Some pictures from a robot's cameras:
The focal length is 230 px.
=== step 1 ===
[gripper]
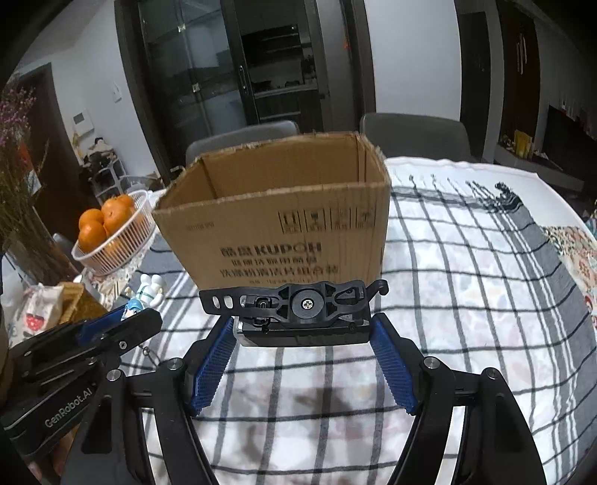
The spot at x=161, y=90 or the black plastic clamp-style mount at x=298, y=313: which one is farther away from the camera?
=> The spot at x=161, y=90
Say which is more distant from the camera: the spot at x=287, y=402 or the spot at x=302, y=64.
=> The spot at x=302, y=64
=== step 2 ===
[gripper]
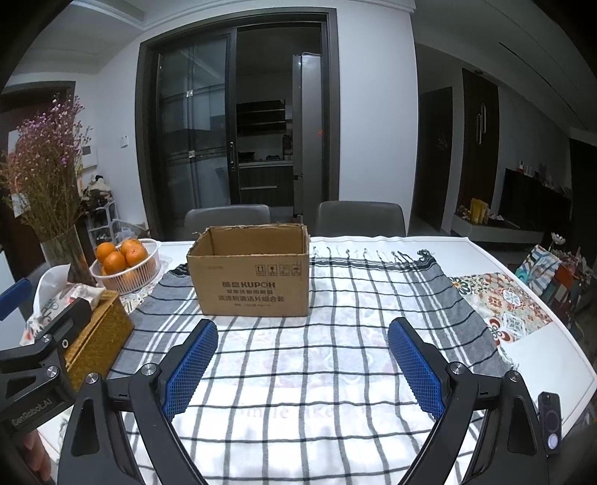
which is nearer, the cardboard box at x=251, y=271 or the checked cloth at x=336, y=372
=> The checked cloth
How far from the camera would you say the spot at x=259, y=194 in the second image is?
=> 3428mm
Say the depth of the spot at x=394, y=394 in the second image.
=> 293mm
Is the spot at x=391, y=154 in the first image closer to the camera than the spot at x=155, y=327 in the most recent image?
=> No
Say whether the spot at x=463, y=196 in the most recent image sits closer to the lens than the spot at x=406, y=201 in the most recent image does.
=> No
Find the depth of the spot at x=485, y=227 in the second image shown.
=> 2036mm
